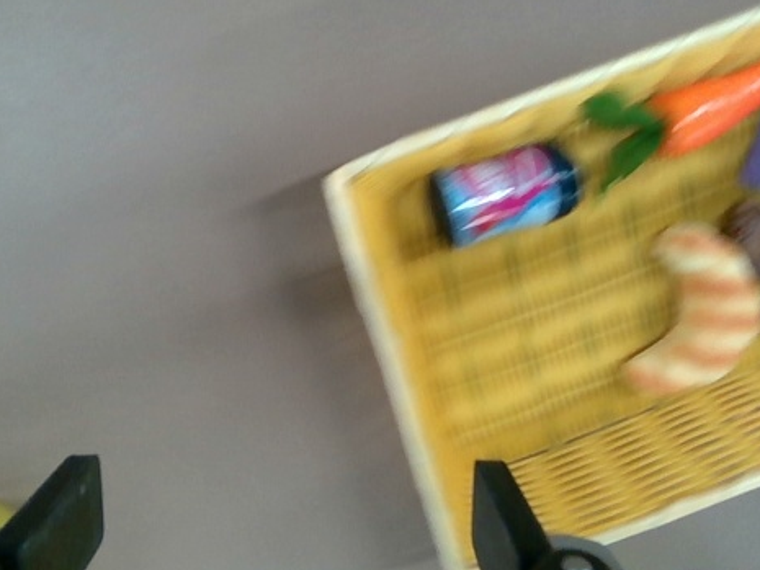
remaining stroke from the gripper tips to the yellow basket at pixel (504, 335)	26 cm
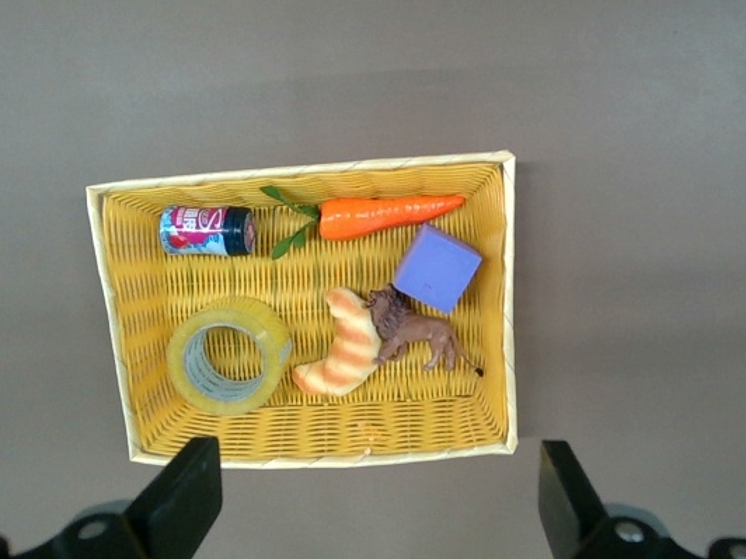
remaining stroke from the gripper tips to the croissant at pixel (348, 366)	37 cm
